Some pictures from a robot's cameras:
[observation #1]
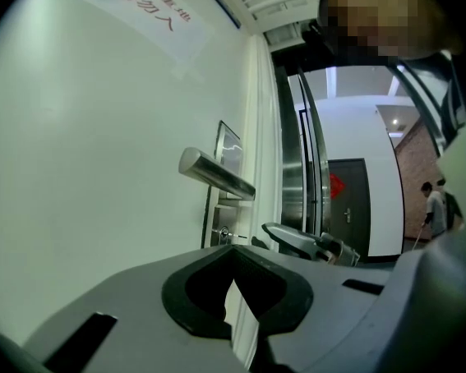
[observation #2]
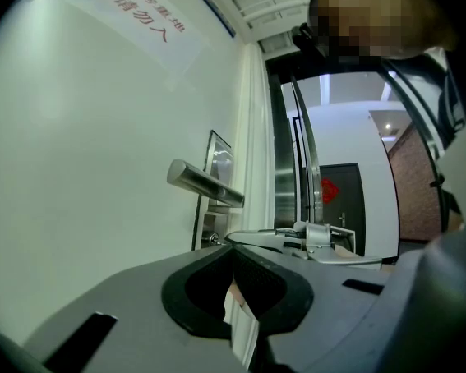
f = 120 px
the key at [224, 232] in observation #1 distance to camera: 197 mm
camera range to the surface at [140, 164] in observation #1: 105 mm
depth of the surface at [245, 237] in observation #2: 165 mm
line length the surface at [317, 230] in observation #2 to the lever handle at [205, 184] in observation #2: 142 mm
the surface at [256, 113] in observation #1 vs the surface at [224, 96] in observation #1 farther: the surface at [256, 113] in observation #1
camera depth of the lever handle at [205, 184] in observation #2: 113 mm
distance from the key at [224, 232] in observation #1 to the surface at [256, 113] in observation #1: 288 mm
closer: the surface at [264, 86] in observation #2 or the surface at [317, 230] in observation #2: the surface at [317, 230] in observation #2
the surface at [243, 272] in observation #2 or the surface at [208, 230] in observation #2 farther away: the surface at [208, 230] in observation #2
